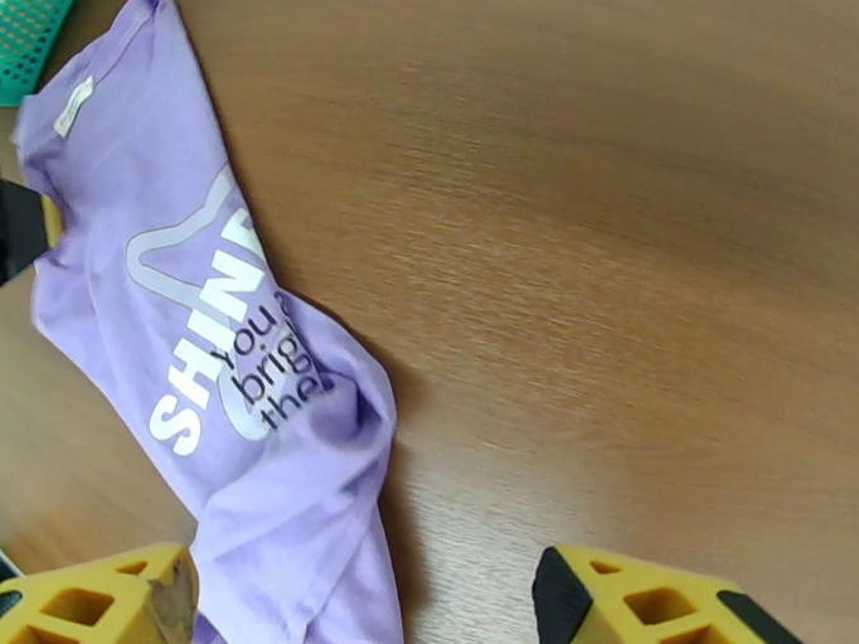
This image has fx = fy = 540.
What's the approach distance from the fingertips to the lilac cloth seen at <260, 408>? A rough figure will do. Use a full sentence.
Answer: Looking down the gripper's axis, the fingertips are behind the lilac cloth seen at <260, 408> by 15 cm.
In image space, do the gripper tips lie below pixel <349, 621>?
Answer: No.
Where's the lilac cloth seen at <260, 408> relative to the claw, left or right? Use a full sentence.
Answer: To grasp the lilac cloth seen at <260, 408>, the jaws have to slide left.
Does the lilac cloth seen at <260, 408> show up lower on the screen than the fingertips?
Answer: No.
